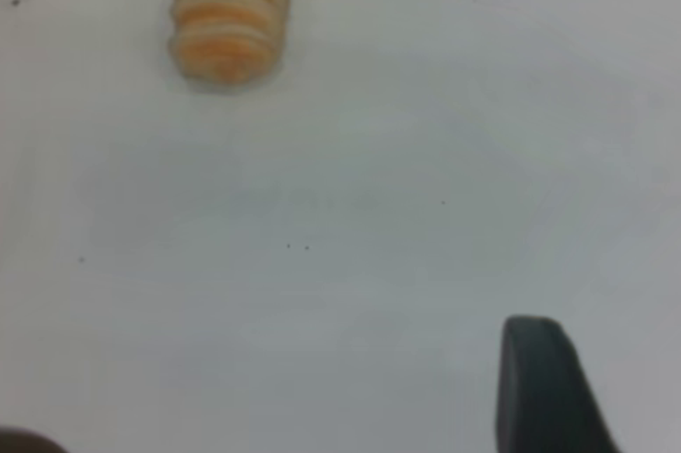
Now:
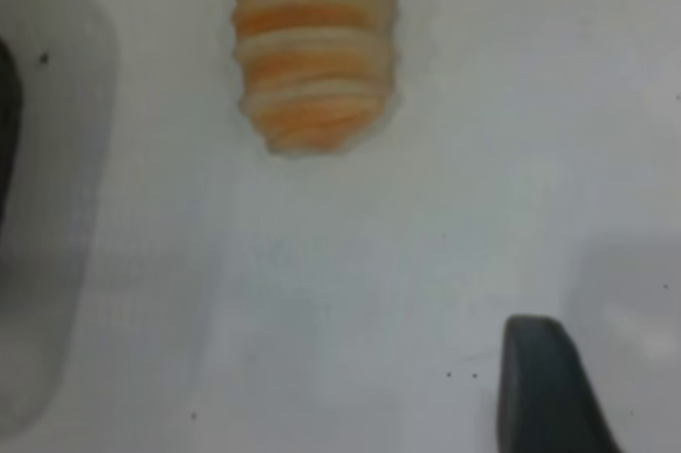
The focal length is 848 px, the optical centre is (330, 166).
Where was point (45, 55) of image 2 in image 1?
[17, 0]
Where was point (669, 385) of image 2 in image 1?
[439, 266]
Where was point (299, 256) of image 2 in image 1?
[191, 157]
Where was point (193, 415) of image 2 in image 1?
[82, 258]
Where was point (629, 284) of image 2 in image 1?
[421, 201]
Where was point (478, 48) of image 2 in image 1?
[341, 46]
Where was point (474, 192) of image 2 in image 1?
[325, 132]
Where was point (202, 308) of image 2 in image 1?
[106, 183]
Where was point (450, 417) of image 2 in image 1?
[285, 275]
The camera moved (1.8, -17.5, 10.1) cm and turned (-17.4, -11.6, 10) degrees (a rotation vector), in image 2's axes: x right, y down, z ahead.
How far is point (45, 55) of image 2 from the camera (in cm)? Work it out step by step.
Match in image 1: (17, 0)
Lens distortion: small
Without the rotation = (17, 0) rotated by (17.4, 11.6, -10) degrees = (132, -226)
Parallax in y = -226 - 55 = -281 px
Pixels from centre = -226 - 166 = -392 px
Depth = (focal length * move down - pixels from centre * move ahead) / parallax = (848 * (-17.5) - (-392) * 10.1) / (-281) = (-14840 - (-3959.2)) / (-281) = -10880.8 / (-281) = 38.7 cm
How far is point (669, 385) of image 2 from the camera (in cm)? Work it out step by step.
Match in image 1: (439, 266)
Lens distortion: small
Without the rotation = (439, 266) rotated by (17.4, 11.6, -10) degrees = (618, -33)
Parallax in y = -33 - 385 = -418 px
Pixels from centre = -33 - 166 = -199 px
Depth = (focal length * move down - pixels from centre * move ahead) / parallax = (848 * (-17.5) - (-199) * 10.1) / (-418) = (-14840 - (-2009.9)) / (-418) = -12830.1 / (-418) = 30.7 cm
